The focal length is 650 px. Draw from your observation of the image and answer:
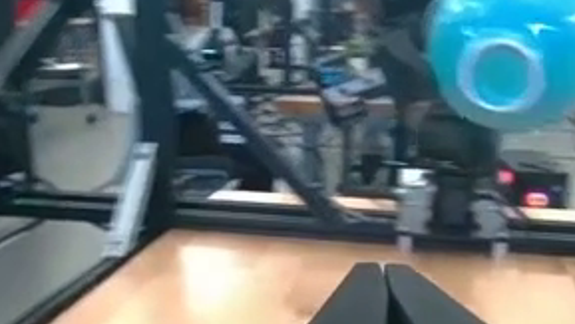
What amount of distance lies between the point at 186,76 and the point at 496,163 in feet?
1.343

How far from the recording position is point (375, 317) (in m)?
0.083

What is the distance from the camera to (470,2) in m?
0.439

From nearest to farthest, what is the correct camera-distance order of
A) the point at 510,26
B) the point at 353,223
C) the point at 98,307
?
the point at 510,26 → the point at 98,307 → the point at 353,223

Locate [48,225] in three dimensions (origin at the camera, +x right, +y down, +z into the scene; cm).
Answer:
(-33.6, 9.1, 93.0)

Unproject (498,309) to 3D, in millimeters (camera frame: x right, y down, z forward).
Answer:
(212, 148, 634)

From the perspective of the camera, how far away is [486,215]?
0.774 m

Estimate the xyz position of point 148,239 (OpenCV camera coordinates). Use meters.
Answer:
(-0.182, 0.103, 0.863)

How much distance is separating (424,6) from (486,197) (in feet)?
1.070

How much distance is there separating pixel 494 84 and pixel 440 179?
0.348 m

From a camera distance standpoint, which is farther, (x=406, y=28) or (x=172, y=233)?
(x=172, y=233)

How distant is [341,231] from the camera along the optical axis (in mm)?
854

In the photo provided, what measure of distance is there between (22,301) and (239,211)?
0.334m

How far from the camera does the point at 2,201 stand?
3.151 ft

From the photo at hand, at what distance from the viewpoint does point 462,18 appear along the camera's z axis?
17.16 inches

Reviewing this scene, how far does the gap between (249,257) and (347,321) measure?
720 millimetres

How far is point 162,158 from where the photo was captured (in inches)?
34.16

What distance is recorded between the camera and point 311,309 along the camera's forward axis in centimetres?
64.8

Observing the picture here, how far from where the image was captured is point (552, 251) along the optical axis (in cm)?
77.8

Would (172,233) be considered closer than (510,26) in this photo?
No

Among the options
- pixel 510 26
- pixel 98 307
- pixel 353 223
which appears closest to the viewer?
pixel 510 26

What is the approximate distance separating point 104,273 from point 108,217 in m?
0.201

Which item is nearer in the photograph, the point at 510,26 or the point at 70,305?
the point at 510,26
